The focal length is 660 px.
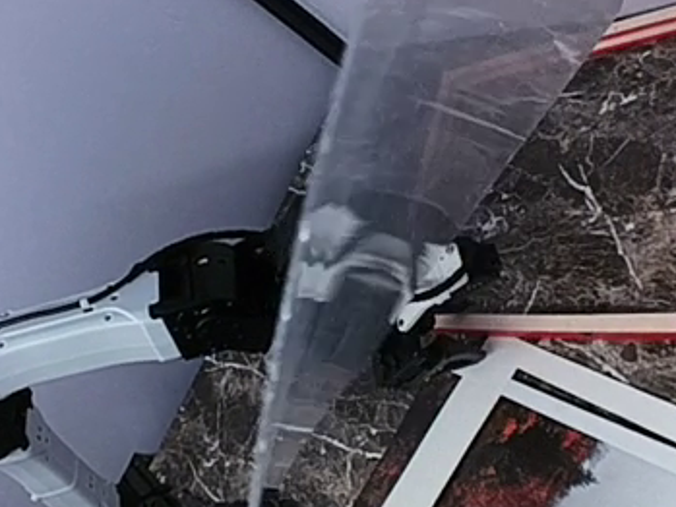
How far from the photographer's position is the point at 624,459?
0.470 meters

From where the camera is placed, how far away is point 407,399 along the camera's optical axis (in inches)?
25.97

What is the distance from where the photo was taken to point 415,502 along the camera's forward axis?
0.590 meters

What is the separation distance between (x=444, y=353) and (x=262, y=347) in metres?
0.189

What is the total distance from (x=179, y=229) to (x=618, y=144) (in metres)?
0.617

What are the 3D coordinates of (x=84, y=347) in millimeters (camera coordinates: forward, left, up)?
(475, 191, -74)

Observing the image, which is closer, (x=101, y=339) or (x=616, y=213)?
(x=101, y=339)

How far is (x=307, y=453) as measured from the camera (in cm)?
71.9

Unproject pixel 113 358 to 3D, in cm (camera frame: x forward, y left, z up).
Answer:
(48.5, 17.0, -8.3)

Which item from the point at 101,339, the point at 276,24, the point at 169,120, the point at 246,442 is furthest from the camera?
the point at 276,24

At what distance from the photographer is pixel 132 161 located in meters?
0.894

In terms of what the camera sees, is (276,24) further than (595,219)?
Yes

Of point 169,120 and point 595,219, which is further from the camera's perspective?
point 169,120

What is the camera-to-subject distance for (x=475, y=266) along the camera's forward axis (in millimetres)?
507

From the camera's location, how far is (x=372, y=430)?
67.1cm

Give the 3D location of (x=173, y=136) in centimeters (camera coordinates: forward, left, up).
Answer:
(92.5, 23.7, 16.8)

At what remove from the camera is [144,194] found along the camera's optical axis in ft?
2.987

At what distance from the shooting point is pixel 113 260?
0.894 meters

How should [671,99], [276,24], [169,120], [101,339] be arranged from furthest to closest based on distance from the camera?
1. [276,24]
2. [169,120]
3. [671,99]
4. [101,339]

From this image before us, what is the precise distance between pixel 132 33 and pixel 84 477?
23.50 inches

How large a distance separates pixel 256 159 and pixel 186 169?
0.119 m

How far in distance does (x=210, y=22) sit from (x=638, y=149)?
2.110 feet

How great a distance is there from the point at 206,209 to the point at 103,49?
0.922ft
